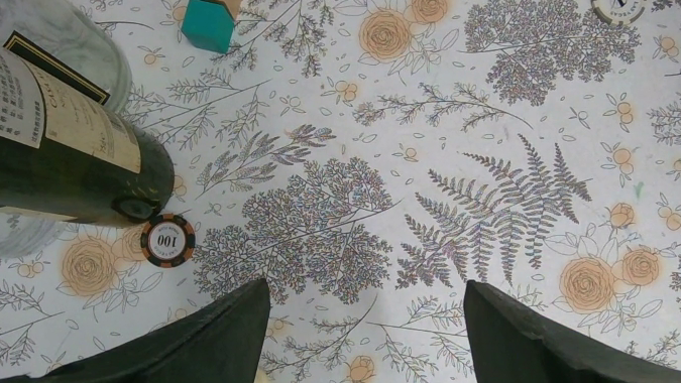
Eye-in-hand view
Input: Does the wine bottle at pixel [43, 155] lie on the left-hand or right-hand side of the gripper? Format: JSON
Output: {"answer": "left"}
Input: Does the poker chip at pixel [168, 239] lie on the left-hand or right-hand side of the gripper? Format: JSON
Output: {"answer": "left"}
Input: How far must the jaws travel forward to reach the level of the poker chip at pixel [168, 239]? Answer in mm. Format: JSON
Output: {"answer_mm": 119}
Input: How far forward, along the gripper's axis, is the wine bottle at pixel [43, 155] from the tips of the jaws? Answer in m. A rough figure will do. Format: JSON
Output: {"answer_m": 0.07}
